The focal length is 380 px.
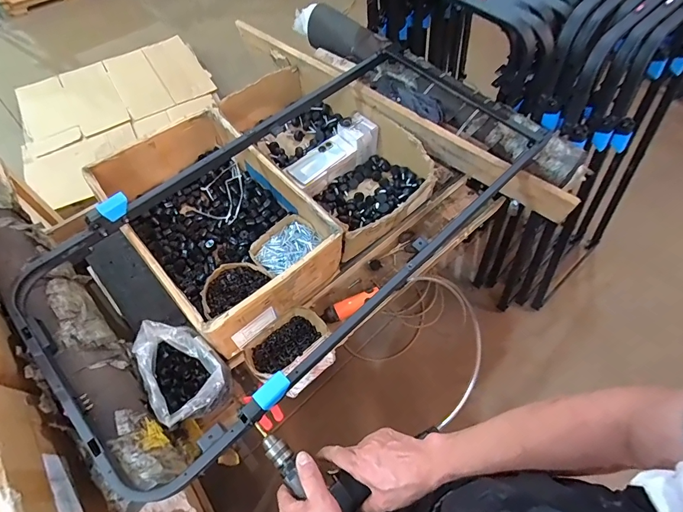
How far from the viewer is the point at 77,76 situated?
7.011 feet

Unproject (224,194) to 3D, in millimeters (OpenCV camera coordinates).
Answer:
(-312, -164, 1013)

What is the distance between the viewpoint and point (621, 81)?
37.79 inches

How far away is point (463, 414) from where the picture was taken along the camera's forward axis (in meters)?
1.358

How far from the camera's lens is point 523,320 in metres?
1.468

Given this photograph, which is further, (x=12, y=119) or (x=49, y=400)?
(x=12, y=119)

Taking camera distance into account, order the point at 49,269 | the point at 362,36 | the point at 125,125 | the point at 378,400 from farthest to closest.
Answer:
the point at 125,125 > the point at 378,400 > the point at 362,36 > the point at 49,269

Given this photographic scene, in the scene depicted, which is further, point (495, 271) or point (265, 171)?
point (495, 271)

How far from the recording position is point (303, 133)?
1170 mm

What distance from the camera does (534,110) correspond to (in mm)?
1008

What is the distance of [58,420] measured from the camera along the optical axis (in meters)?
0.600

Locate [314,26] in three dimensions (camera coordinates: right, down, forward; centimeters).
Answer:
(-8.7, -74.3, 124.4)

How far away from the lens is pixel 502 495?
1.177 feet

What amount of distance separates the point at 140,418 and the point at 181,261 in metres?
0.401

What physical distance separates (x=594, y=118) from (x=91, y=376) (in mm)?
1227

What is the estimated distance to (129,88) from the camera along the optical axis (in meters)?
2.117

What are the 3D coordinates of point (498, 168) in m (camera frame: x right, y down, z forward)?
(0.365, -0.203, 0.905)

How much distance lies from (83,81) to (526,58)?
2.302m

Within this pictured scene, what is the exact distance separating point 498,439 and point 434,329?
0.916 meters

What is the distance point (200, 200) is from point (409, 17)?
90.7 centimetres

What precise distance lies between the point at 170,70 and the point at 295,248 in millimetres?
1909

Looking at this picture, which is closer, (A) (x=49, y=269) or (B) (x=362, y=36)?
(A) (x=49, y=269)

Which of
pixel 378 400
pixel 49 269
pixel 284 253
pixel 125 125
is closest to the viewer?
pixel 49 269
